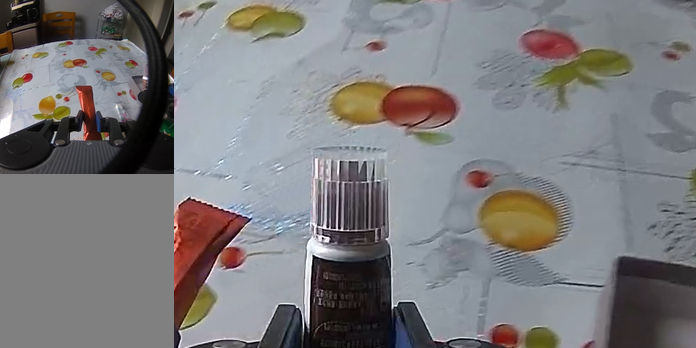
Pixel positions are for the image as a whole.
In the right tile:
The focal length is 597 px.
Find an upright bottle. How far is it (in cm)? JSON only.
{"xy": [348, 346], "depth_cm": 12.5}
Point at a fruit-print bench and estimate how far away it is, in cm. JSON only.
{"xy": [615, 139], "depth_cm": 43.1}
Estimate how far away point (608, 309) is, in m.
0.271
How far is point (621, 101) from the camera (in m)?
0.465
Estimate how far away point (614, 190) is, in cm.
39.1
